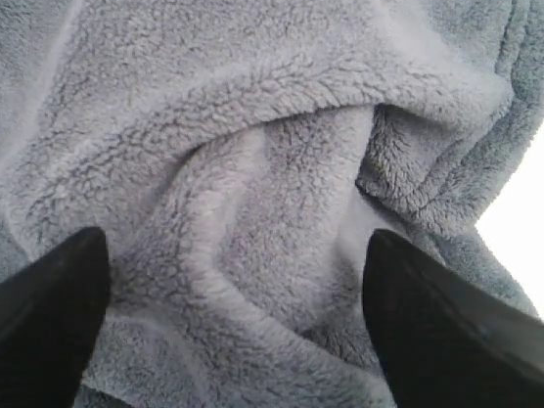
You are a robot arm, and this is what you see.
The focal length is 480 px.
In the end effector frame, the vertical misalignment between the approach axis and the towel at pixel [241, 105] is 4 centimetres up.
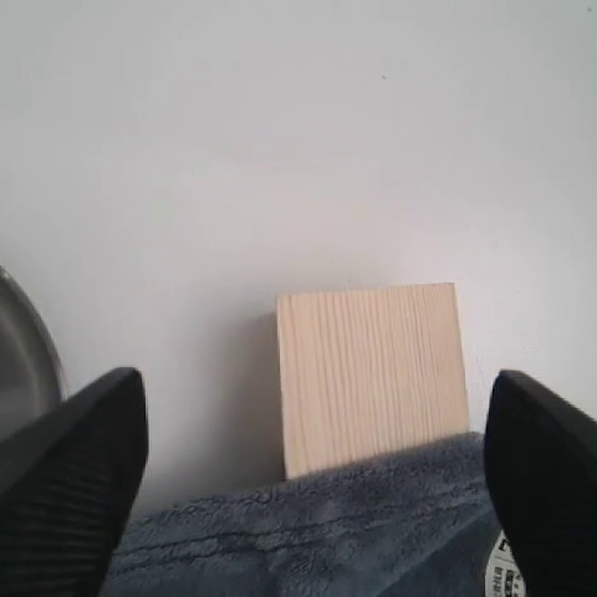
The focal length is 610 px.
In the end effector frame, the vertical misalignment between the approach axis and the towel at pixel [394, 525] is 11 centimetres down.
